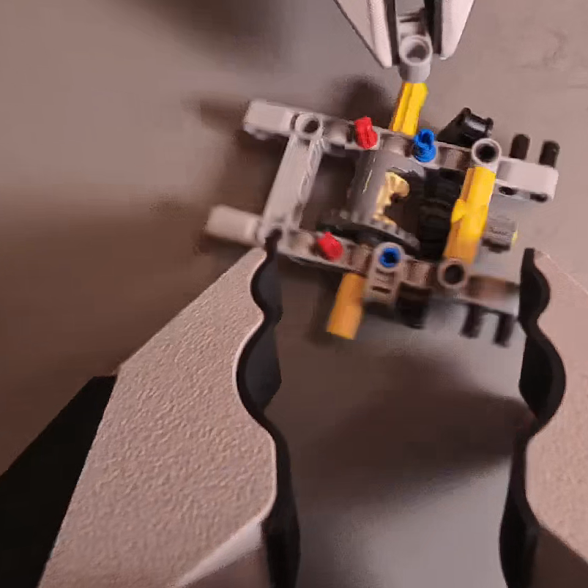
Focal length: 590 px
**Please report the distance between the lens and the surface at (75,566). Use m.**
0.070 meters

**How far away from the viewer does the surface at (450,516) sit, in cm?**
15.3 centimeters

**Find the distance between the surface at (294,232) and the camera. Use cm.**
15.9 centimeters

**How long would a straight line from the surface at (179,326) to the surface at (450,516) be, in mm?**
93 millimeters

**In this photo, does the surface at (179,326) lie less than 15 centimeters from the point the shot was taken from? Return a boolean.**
True

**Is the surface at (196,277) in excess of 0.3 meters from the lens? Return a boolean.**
False

